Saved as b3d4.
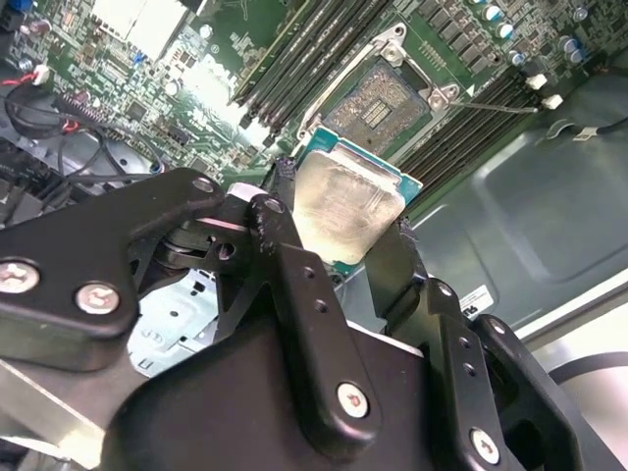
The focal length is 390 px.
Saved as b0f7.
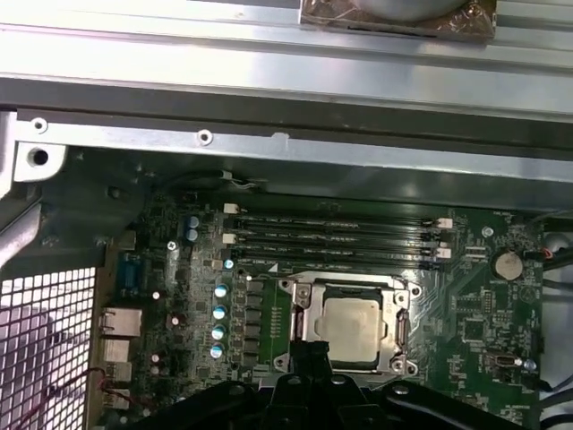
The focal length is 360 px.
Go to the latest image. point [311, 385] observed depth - 11.2 centimetres
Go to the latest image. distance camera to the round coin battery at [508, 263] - 25.3 centimetres
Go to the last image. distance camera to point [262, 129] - 10.8 centimetres
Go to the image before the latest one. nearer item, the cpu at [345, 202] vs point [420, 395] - Point [420, 395]
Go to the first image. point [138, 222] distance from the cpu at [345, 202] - 8.0 centimetres
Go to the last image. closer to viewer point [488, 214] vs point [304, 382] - Point [304, 382]
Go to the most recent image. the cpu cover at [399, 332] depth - 24.8 centimetres
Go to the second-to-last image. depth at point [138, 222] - 8.0 centimetres
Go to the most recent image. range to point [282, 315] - 25.1 centimetres
